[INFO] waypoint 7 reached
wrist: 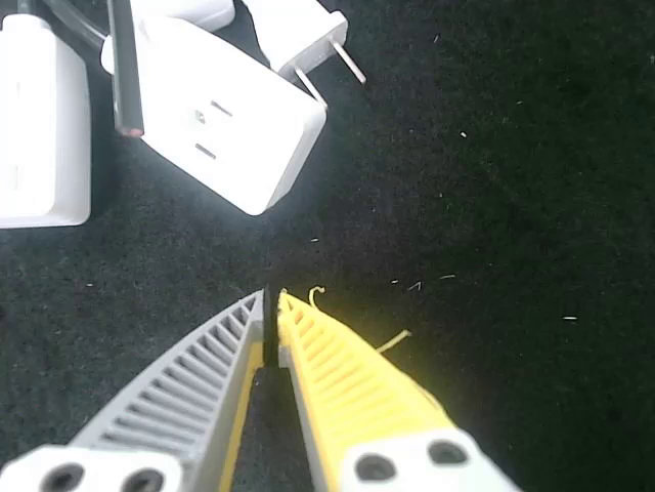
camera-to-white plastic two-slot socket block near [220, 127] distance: 11 cm
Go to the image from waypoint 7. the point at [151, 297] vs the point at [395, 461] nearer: the point at [395, 461]
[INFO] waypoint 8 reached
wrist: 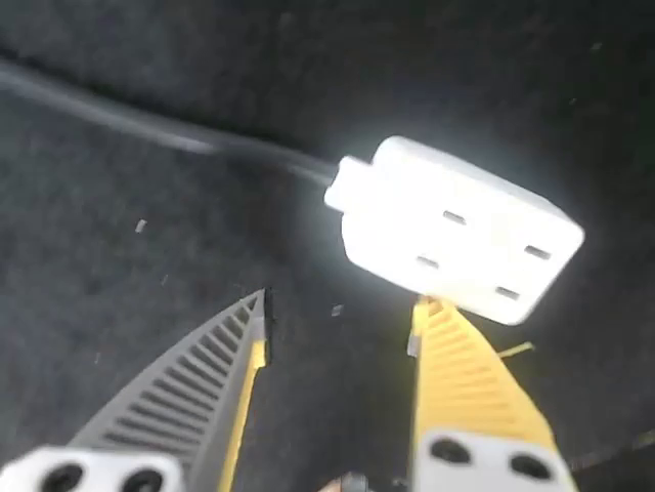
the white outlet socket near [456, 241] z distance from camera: 11 cm
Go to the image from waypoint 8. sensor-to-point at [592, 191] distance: 12 cm
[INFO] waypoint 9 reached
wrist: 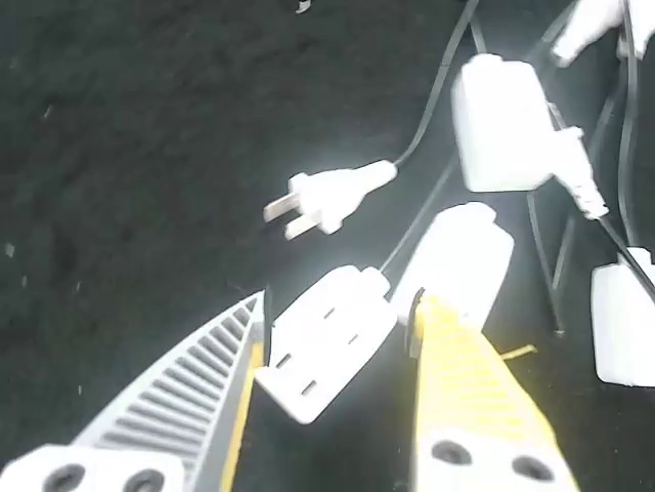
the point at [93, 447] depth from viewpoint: 7 cm
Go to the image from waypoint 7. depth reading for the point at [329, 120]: 13 cm
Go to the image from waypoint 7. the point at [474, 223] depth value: 13 cm
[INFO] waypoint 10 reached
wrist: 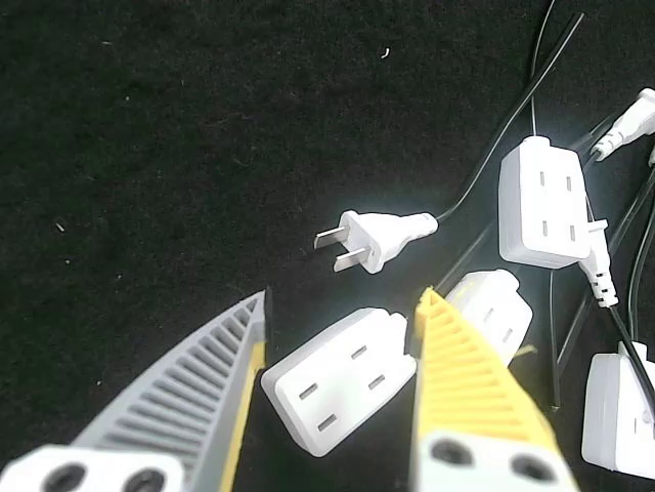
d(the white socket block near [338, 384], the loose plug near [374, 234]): 5 cm
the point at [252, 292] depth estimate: 16 cm
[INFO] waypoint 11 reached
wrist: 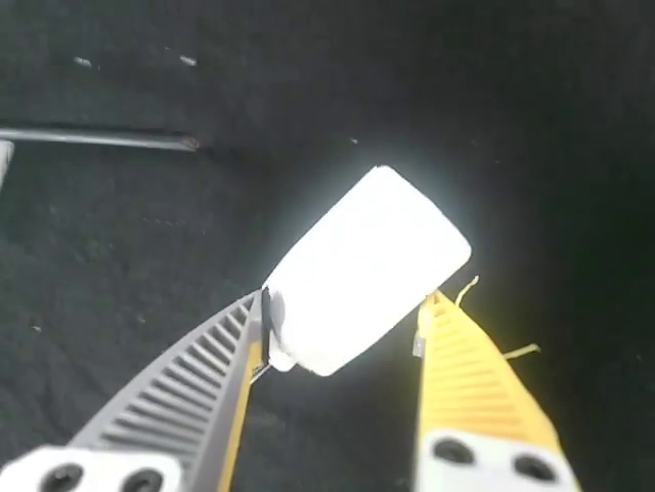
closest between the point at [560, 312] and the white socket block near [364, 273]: the white socket block near [364, 273]
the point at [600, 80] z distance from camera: 13 cm
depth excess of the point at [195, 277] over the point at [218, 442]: 5 cm
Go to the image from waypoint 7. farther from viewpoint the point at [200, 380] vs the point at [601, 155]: the point at [601, 155]
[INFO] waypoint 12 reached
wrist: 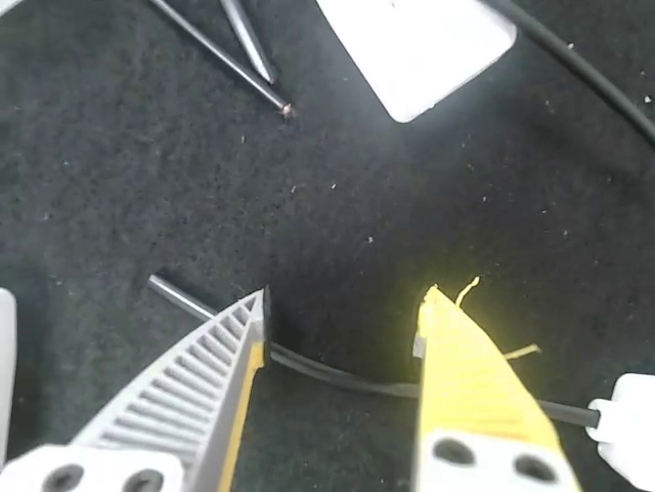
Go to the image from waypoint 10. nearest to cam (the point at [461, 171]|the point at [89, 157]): the point at [89, 157]
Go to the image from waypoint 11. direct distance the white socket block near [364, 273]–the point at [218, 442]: 5 cm
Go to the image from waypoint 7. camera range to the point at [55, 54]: 12 cm
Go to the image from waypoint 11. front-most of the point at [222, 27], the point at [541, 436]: the point at [541, 436]
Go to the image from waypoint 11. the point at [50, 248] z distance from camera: 13 cm
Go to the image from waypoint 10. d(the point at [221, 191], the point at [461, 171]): 10 cm
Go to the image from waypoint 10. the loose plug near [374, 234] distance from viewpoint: 16 cm
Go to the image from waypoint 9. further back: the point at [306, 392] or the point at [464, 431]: the point at [306, 392]
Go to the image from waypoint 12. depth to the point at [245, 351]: 10 cm
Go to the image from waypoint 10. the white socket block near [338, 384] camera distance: 15 cm
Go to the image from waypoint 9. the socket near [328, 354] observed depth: 14 cm
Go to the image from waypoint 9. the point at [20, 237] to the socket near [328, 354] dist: 10 cm
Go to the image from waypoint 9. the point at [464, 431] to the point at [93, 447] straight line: 6 cm
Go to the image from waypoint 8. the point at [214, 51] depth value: 10 cm
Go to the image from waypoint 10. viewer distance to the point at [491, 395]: 10 cm
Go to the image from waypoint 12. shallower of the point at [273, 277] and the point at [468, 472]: the point at [468, 472]
